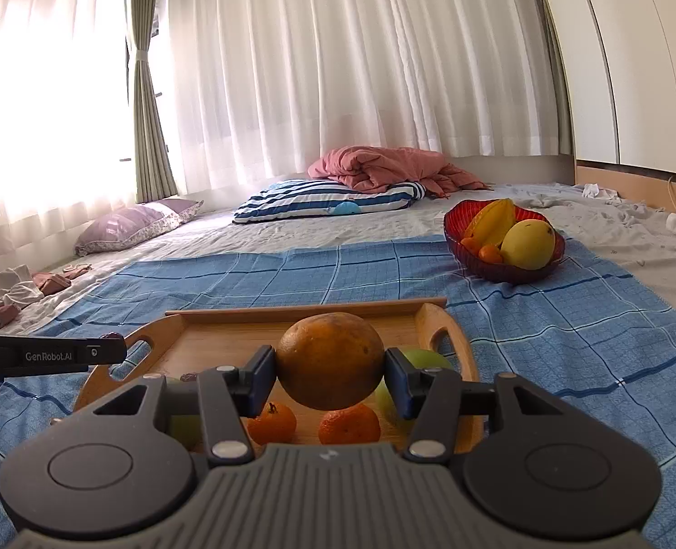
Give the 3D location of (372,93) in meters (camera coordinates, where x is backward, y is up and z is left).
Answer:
(-1.533, 0.911, -0.176)

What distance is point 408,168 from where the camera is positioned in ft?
4.114

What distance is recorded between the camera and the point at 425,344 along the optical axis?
32.7cm

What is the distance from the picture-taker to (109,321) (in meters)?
0.480

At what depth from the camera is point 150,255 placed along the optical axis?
38.52 inches

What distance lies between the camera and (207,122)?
1633 mm

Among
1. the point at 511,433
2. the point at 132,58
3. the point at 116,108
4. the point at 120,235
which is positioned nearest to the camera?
the point at 511,433

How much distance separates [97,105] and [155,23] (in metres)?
0.673

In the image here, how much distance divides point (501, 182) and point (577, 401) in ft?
5.394

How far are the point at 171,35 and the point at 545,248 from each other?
2125 millimetres

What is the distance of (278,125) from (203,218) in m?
0.626

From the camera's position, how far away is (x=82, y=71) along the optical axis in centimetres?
118.2

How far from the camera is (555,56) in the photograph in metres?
1.261

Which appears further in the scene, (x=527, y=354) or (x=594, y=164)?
(x=594, y=164)

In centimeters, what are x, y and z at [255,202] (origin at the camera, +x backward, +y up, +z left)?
(-130.9, 28.8, 33.0)

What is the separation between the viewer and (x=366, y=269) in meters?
0.583

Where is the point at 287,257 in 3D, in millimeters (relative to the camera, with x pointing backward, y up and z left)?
(-690, 36, 103)

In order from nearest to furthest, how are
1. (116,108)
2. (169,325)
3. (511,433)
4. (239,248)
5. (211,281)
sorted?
(511,433) < (169,325) < (211,281) < (239,248) < (116,108)

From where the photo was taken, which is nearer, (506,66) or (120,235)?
(120,235)

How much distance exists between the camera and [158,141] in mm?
1563

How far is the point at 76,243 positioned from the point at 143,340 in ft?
4.317

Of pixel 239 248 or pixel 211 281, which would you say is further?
pixel 239 248

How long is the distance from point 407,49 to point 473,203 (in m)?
1.290
